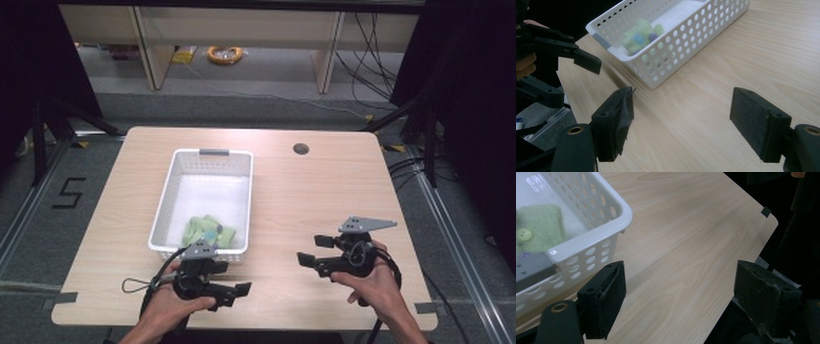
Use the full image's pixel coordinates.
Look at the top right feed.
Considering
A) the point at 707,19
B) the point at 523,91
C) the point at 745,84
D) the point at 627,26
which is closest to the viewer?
the point at 523,91

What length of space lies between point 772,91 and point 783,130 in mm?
166

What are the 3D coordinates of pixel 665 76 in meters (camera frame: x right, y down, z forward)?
(-0.004, -0.016, 0.267)

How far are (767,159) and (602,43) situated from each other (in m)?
0.27

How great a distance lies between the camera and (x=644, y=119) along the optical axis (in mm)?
242

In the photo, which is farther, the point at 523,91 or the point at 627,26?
the point at 627,26

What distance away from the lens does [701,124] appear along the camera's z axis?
0.21 metres

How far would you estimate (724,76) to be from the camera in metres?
0.24

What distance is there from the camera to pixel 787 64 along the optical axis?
0.22 meters

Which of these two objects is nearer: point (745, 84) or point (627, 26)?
point (745, 84)

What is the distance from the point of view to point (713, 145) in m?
0.19

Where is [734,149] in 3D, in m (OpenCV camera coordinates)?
(0.077, 0.072, 0.178)

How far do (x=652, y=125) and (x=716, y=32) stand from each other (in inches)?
8.05

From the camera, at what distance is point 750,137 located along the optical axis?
0.08 m

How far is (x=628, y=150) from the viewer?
0.22m

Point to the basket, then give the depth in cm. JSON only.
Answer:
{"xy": [684, 39], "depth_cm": 24.8}

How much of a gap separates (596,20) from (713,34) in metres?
0.25

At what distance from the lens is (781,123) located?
0.215ft
